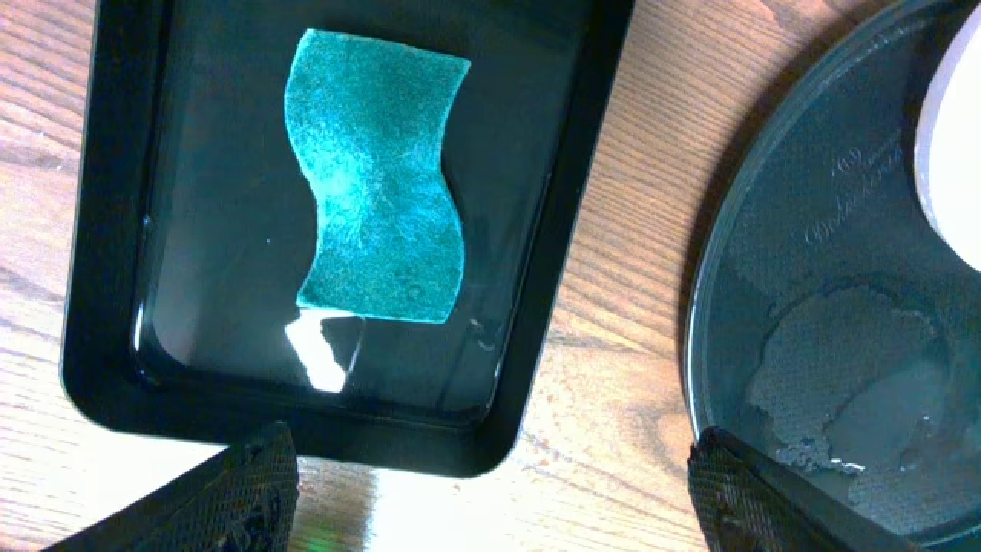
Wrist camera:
**Does the green sponge at 373,89 need to move down or up in the image so that it reaches the small tray at 195,230?**
down

**is the small tray at 195,230 left or right of the green sponge at 373,89 in this picture?**
left

**If the gripper moves 20 centimetres straight forward, do its fingertips overshoot the position level with the small tray at 195,230? Answer yes or no.**
yes

**If the gripper travels 8 centimetres the way it's pointing, do its fingertips pass the point level with the green sponge at 373,89? Answer yes or no.**
no

